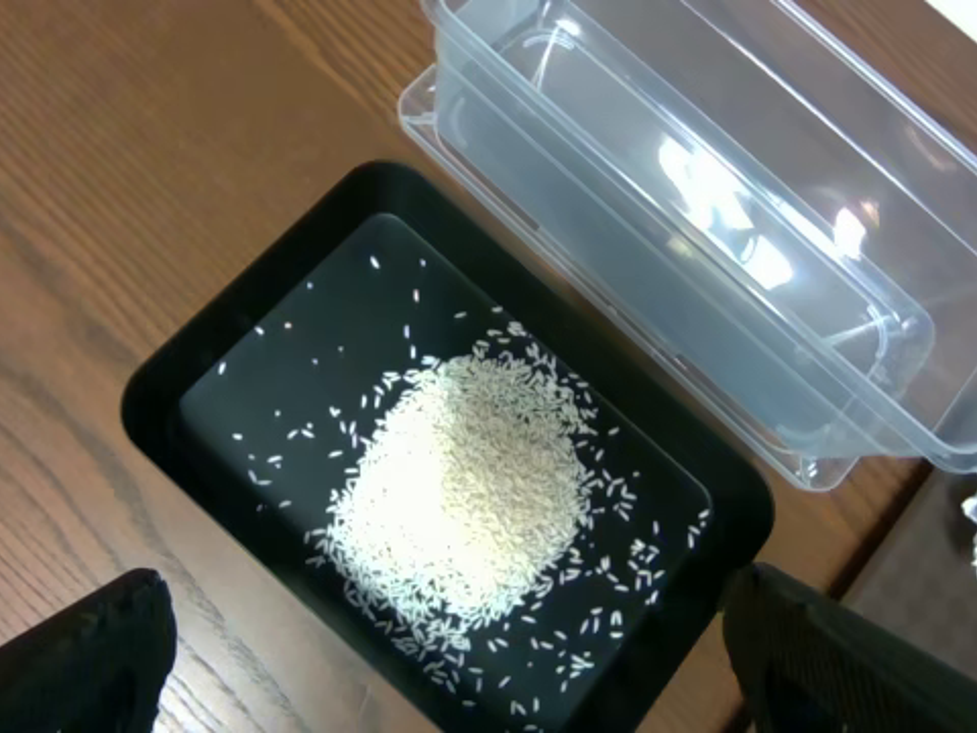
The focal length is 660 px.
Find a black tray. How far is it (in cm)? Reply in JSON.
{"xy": [383, 220], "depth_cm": 36.6}
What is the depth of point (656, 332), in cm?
36.5
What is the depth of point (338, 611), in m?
0.32
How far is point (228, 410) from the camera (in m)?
0.33
